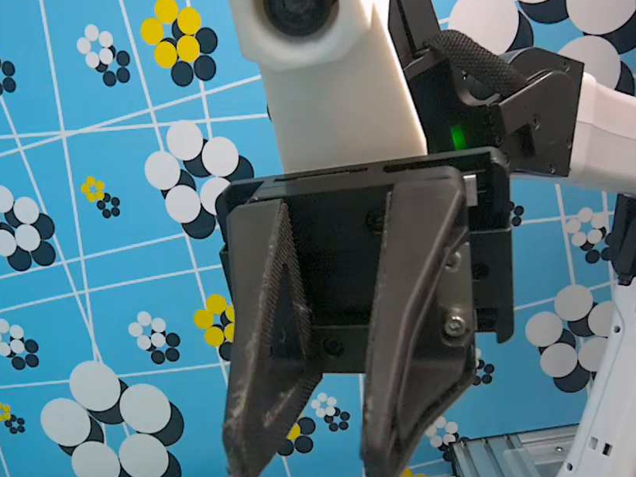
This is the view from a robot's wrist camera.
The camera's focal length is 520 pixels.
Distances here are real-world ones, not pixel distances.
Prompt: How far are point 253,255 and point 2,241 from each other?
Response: about 26.7 inches

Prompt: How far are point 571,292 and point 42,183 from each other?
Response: about 27.7 inches

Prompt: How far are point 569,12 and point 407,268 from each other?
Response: about 23.2 inches

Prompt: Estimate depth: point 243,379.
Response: about 5.1 inches

